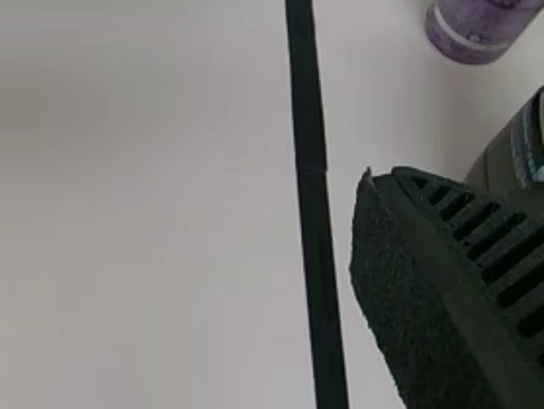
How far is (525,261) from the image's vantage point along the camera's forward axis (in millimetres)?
93

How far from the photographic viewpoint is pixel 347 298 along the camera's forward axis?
45.6cm

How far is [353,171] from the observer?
0.485 metres

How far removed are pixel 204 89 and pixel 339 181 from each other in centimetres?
10.2

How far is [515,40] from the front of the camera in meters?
0.508

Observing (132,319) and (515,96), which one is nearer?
(132,319)

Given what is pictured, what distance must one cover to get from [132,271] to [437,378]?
0.362 m

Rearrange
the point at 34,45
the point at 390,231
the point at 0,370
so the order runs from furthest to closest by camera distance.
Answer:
the point at 34,45, the point at 0,370, the point at 390,231

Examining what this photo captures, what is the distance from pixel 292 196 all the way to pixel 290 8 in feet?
0.444

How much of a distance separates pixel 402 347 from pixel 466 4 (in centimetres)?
41.6

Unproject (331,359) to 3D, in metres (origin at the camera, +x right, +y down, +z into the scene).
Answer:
(0.031, 0.084, 0.442)

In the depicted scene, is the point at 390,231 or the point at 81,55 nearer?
the point at 390,231

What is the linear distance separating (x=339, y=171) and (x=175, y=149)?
10.1 centimetres

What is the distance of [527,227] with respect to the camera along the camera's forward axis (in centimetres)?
9.9

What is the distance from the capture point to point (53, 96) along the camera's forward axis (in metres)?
0.468

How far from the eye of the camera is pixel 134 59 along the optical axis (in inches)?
19.16

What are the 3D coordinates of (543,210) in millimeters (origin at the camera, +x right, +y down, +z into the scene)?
(126, 2, 390)

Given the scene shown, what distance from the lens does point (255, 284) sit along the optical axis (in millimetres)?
449

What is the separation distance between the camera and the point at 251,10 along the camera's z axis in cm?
51.4

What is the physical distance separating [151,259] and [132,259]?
0.037 feet

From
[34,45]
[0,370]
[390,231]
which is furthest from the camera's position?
[34,45]

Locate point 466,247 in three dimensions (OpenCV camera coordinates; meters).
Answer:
(0.023, 0.005, 0.099)

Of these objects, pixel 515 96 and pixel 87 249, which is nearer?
pixel 87 249
